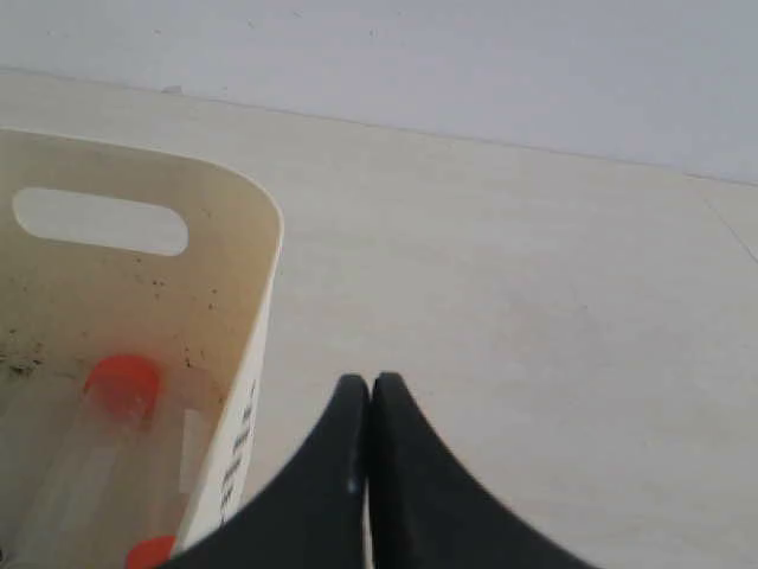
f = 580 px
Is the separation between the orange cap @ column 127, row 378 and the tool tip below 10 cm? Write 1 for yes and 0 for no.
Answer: 0
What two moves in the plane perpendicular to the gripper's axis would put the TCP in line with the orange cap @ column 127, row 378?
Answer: left by 12.6 cm, then down by 9.0 cm
